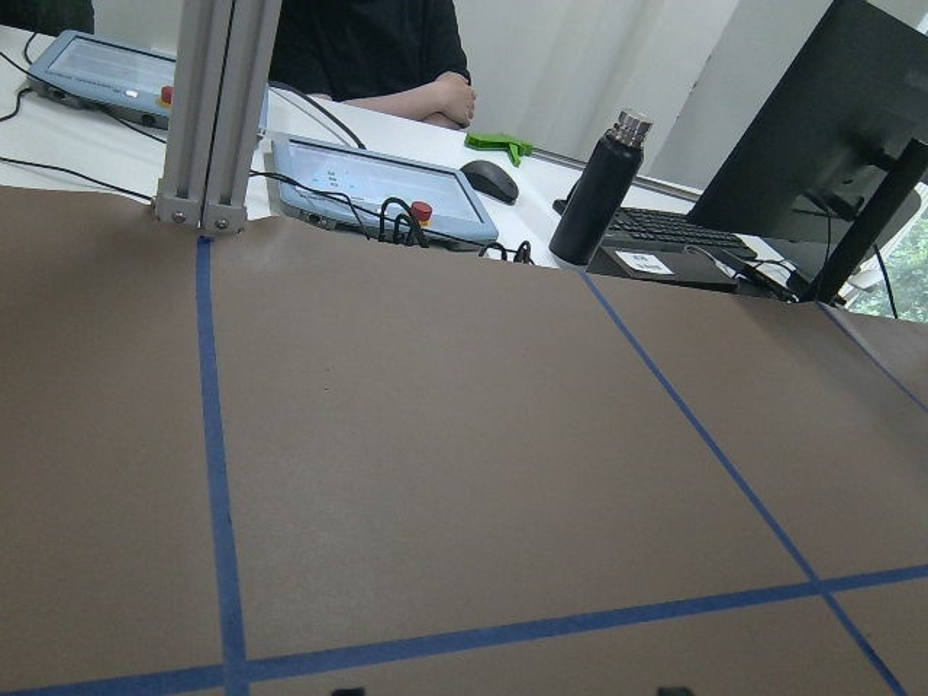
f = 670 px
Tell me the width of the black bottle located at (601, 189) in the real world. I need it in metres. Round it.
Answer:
Approx. 0.07 metres.
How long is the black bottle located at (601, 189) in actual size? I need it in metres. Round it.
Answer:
Approx. 0.23 metres.
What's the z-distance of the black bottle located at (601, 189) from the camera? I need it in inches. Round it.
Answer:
Approx. 38 inches.
